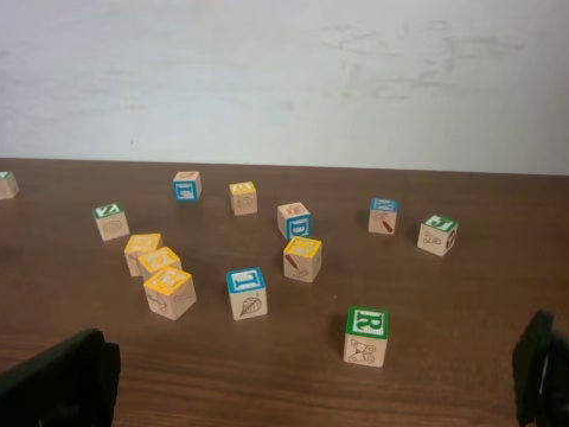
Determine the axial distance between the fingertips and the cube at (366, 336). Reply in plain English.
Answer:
14.5 centimetres from the fingertips.
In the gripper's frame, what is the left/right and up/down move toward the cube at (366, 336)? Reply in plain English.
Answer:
The gripper should go 5.0 centimetres to the right and 12.6 centimetres down.
